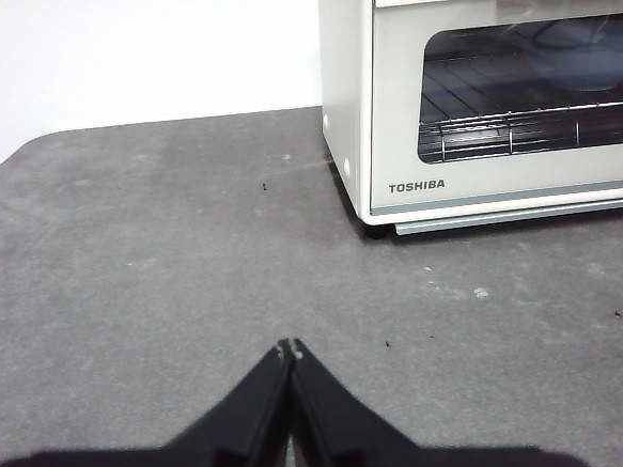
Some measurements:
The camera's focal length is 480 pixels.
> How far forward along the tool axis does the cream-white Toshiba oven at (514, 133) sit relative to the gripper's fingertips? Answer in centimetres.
roughly 24.8 cm
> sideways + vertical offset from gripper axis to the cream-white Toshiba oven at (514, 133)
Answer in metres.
right 0.158 m, then up 0.033 m
